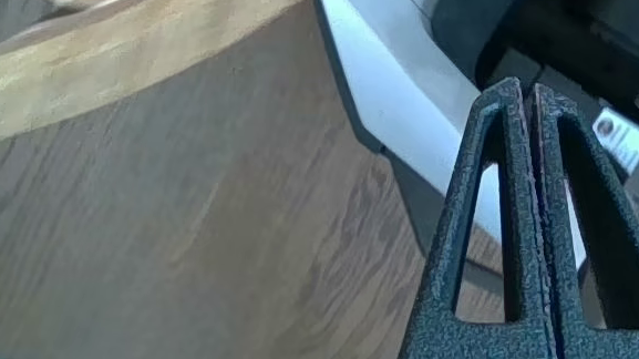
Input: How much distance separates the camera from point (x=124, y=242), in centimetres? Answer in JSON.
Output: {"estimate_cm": 86.4}
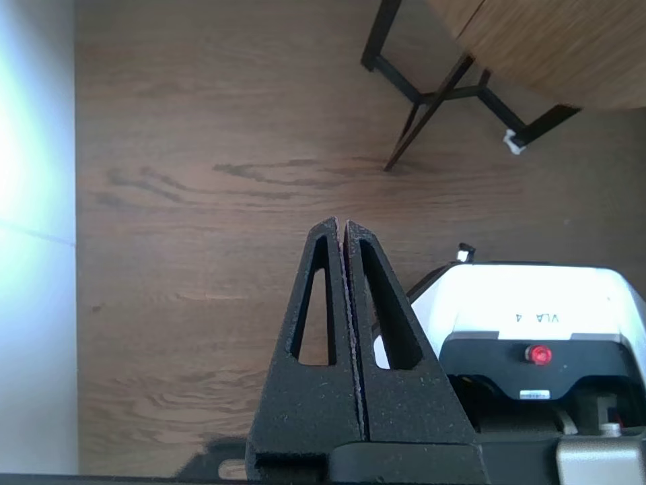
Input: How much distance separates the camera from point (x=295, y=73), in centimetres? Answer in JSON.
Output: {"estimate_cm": 88.5}
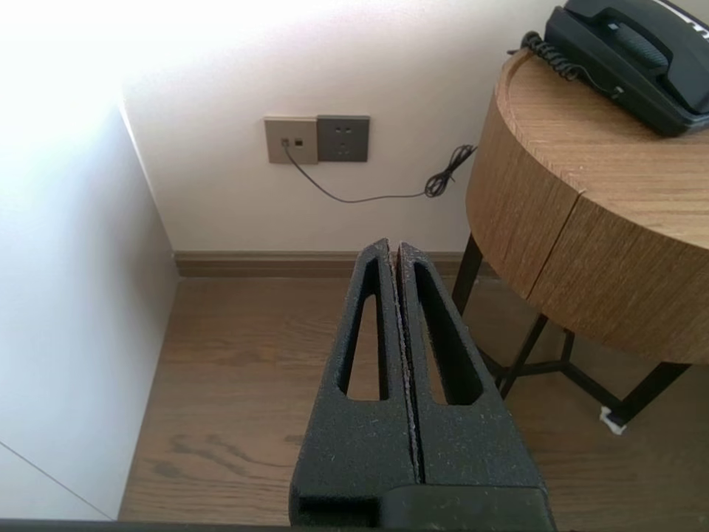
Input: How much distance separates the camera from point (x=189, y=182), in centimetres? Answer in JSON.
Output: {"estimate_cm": 89.3}
